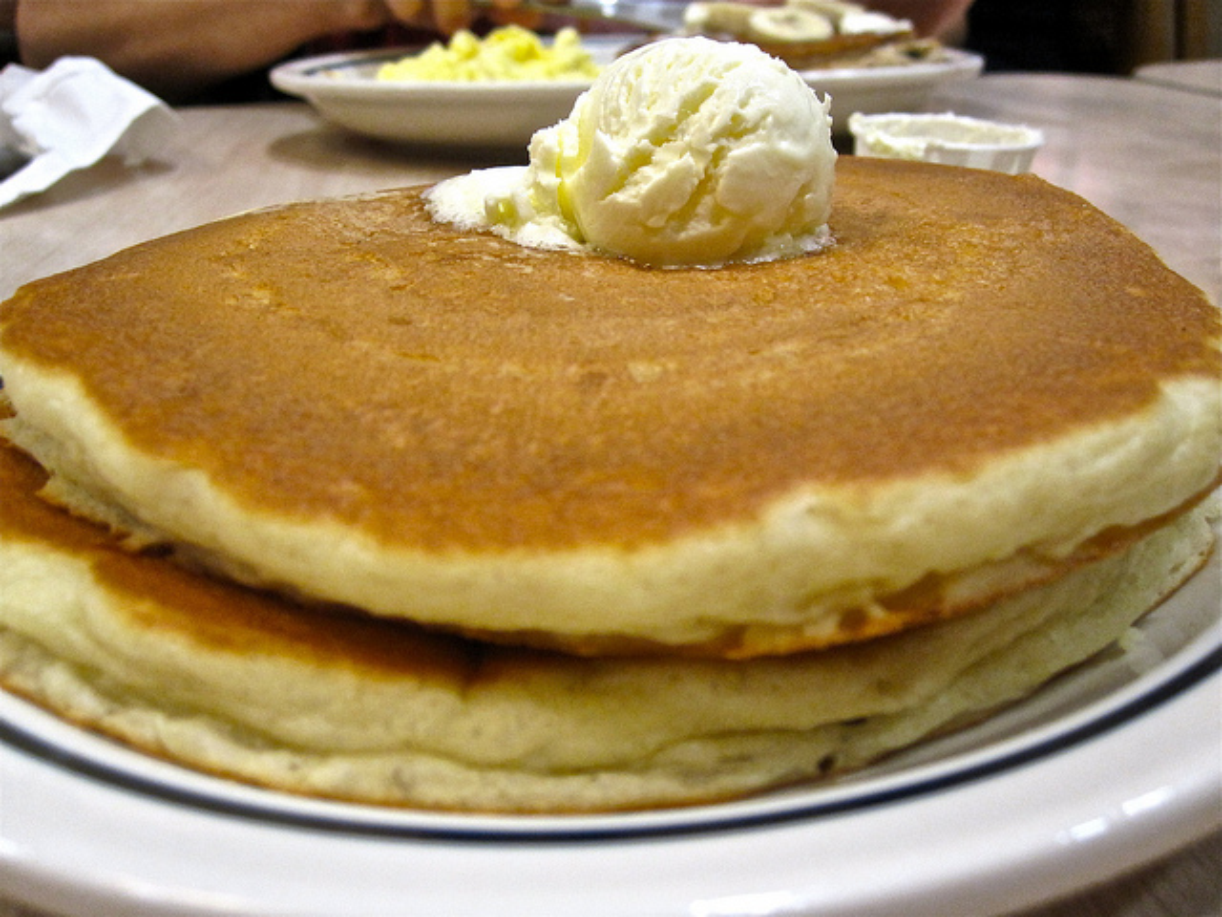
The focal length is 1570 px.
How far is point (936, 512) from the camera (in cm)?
25.4
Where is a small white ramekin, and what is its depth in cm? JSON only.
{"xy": [946, 140], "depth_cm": 46.5}
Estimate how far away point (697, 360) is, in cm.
27.6
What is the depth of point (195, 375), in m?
0.276
